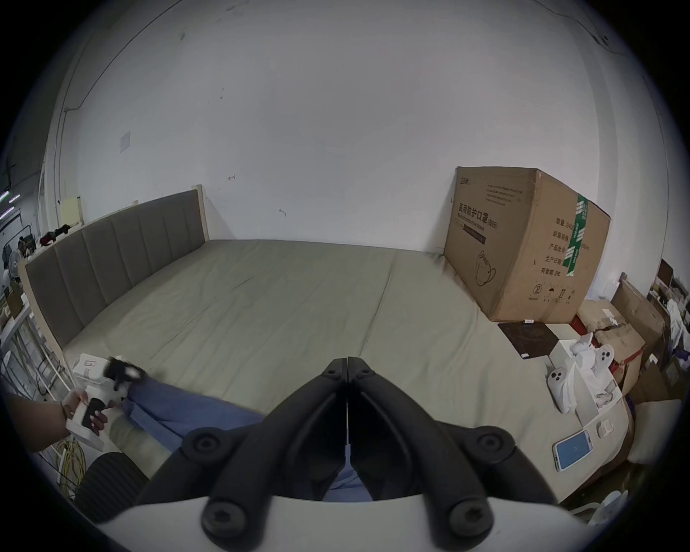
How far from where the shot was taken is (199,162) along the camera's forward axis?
0.97 m

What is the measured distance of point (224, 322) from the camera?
1.633 feet

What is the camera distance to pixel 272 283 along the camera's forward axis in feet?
2.30

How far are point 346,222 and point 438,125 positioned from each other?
28.56 inches

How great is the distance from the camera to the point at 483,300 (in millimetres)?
618

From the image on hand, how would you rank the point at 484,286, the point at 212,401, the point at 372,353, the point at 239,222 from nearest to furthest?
the point at 212,401, the point at 372,353, the point at 484,286, the point at 239,222

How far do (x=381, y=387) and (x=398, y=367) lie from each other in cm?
38.0

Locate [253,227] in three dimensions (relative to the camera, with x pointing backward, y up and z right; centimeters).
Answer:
(-114.1, 29.6, -55.7)

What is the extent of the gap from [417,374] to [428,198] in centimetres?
88.9

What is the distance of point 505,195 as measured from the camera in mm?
498

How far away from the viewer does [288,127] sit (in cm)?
85.9

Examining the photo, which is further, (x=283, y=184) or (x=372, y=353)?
(x=283, y=184)

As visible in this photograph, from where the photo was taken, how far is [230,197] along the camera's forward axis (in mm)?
1064

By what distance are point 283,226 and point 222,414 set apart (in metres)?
1.01

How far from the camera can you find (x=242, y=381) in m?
0.35

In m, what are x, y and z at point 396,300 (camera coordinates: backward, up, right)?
(-0.642, -0.079, 0.165)

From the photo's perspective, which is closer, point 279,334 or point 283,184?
point 279,334

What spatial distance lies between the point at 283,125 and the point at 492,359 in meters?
1.31

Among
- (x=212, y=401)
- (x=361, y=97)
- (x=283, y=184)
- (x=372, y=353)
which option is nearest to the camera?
(x=212, y=401)

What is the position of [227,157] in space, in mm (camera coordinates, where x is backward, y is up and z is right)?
(-948, 708, -700)

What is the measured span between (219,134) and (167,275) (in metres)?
0.87

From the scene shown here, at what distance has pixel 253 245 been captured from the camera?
1.06 m
